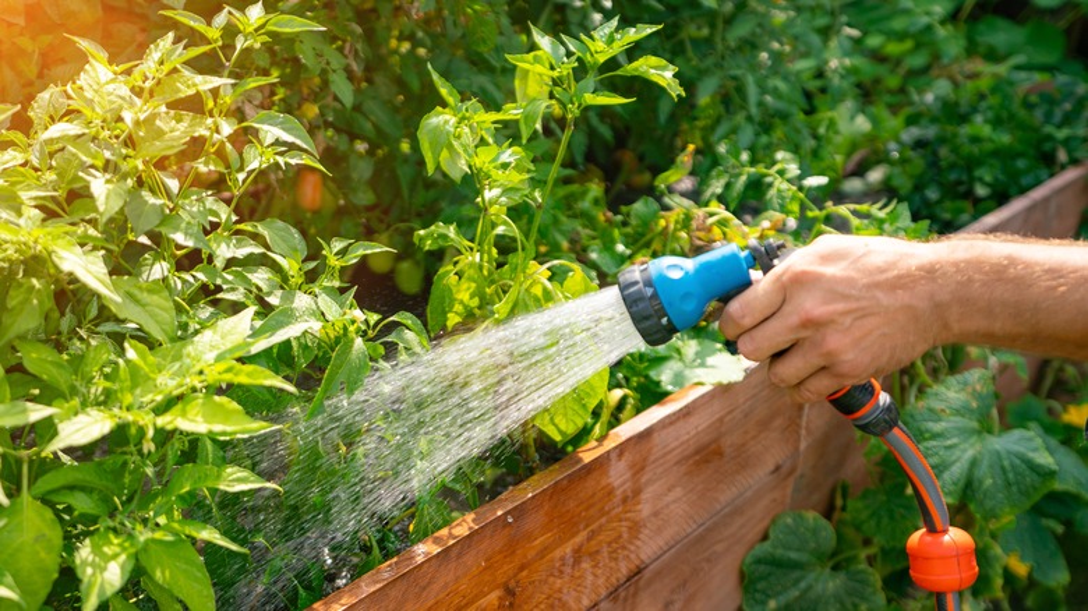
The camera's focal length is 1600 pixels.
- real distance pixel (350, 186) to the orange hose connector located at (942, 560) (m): 0.495
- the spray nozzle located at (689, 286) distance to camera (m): 0.894
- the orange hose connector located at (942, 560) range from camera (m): 1.018
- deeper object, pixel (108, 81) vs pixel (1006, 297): pixel (1006, 297)
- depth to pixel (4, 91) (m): 0.987
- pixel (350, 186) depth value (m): 1.177
